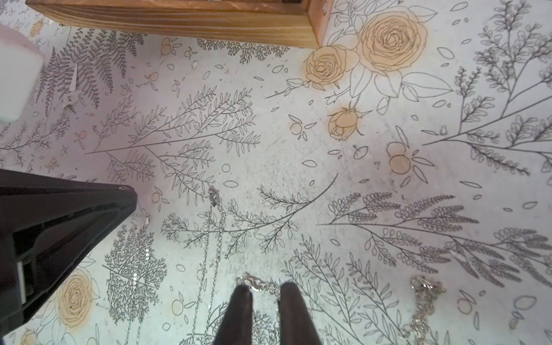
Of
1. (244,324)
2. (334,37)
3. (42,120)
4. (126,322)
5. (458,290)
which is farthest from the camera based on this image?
(42,120)

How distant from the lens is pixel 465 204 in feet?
0.452

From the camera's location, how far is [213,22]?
18.6 cm

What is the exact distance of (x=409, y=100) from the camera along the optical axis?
0.153 meters

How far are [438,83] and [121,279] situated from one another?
0.237 meters

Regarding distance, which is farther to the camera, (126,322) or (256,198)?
(126,322)

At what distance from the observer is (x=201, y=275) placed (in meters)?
0.186

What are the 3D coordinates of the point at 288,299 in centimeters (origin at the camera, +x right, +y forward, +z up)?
(0.4, 9.0, -3.5)

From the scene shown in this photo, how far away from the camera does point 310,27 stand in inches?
6.23

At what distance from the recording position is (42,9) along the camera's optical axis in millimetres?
247

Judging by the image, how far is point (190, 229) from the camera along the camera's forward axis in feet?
0.640

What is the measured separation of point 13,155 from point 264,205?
0.285m

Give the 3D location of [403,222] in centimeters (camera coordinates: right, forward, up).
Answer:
(6.2, 14.6, -2.2)

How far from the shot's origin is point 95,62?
0.844 ft

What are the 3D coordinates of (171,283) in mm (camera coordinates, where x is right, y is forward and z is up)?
(-69, 195, -67)

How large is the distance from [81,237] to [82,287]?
0.285ft

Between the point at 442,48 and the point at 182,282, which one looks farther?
the point at 182,282

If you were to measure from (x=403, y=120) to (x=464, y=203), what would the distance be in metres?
0.046

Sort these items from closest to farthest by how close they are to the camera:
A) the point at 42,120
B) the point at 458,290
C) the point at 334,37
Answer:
the point at 458,290, the point at 334,37, the point at 42,120

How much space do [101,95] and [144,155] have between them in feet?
0.266

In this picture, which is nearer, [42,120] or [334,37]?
[334,37]

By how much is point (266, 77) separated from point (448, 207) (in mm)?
125

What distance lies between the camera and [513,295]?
0.418ft
